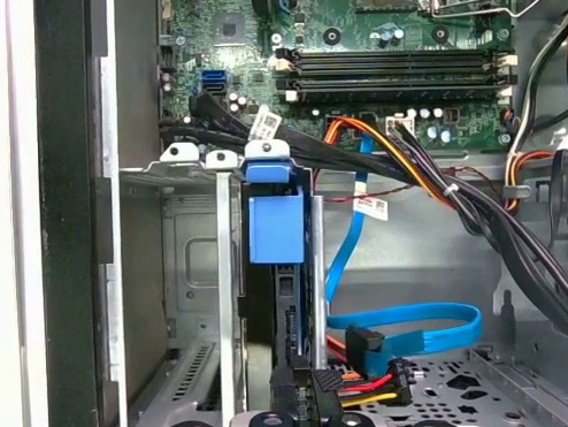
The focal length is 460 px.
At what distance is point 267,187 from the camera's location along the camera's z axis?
0.18 m

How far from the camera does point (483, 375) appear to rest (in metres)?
0.30

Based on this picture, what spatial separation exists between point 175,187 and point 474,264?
0.23m

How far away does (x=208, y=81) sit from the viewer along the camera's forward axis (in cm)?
31.2

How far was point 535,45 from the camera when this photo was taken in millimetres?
328

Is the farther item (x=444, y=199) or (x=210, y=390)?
(x=444, y=199)

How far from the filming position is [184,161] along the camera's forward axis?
0.588 ft

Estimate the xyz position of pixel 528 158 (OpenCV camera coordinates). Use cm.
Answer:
(15.9, -3.6, 29.8)

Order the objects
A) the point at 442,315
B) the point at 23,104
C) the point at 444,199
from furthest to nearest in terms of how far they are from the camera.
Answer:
the point at 23,104 → the point at 444,199 → the point at 442,315

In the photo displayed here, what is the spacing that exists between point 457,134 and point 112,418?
273 millimetres

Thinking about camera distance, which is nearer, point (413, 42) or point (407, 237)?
point (413, 42)

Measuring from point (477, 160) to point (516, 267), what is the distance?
12.4 centimetres

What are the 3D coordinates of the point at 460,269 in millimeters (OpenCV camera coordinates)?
(130, 42, 339)

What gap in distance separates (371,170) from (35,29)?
0.18m

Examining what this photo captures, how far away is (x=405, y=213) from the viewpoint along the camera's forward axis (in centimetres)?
33.9

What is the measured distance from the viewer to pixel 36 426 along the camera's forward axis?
0.34 meters

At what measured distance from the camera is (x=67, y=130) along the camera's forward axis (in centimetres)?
16.1

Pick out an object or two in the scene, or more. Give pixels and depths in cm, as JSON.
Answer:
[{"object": "metal drive cage", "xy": [198, 280], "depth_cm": 33.3}, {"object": "disk", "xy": [275, 227], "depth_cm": 17.9}]
